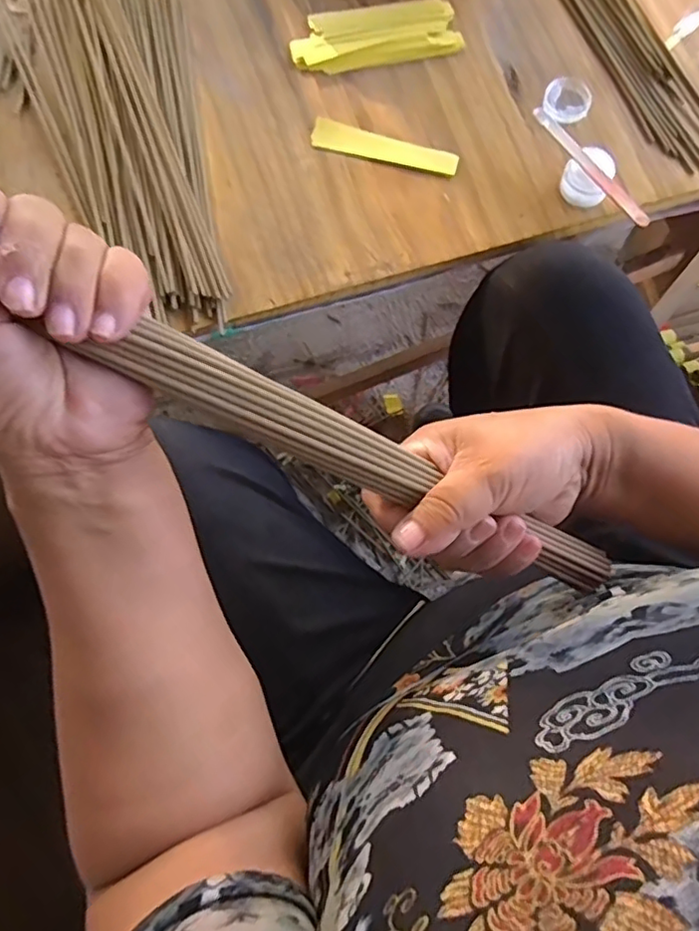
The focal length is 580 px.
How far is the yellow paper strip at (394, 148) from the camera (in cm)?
46.4
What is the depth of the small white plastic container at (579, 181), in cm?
45.3
